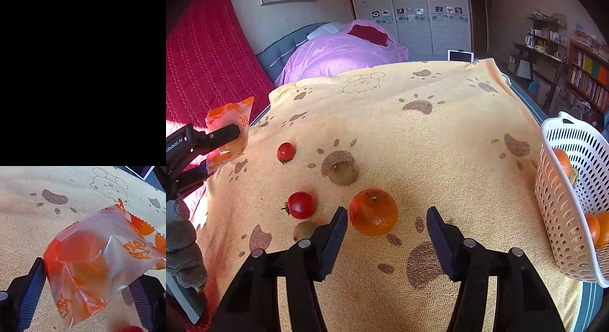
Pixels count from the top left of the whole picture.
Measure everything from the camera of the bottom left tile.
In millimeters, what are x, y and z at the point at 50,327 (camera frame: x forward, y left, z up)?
(169, 33, -81)

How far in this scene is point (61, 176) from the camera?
1.055ft

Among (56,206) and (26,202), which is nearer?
(26,202)

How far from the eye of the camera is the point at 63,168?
339 millimetres

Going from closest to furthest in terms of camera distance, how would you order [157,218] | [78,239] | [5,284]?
[78,239] < [5,284] < [157,218]

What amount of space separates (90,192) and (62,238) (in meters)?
0.252

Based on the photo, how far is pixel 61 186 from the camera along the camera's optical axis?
0.300 m

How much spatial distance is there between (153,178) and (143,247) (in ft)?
6.849

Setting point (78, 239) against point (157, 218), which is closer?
point (78, 239)

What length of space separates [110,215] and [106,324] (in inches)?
5.71

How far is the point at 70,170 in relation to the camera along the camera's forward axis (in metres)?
0.348

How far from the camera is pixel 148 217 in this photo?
37.7 cm

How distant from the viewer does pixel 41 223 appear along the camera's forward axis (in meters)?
0.229

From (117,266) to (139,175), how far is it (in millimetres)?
1508

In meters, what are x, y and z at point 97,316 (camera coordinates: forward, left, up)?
(0.200, -0.017, -0.079)

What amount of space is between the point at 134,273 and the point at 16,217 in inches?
7.03

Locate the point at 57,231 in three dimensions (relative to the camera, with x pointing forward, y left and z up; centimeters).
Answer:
(23.4, 3.4, 2.2)

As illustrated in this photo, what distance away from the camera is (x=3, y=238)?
0.197 m

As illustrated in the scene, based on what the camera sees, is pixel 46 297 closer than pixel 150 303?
No

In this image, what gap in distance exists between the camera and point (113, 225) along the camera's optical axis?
0.315 ft

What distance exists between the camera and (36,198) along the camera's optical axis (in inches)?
9.89

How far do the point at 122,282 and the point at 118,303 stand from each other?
0.148m

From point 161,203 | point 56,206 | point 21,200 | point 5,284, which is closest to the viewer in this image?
point 5,284
